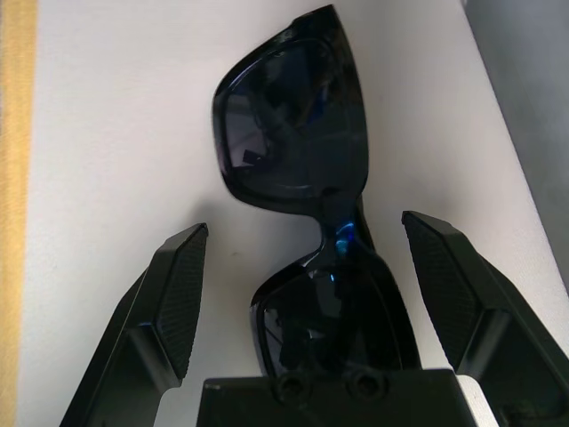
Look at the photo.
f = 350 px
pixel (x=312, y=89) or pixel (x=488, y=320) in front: pixel (x=488, y=320)
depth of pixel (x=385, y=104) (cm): 14.2
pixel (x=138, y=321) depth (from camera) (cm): 7.8
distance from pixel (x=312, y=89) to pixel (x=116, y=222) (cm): 8.9
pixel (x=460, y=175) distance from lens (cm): 14.0
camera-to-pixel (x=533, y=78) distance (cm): 12.7
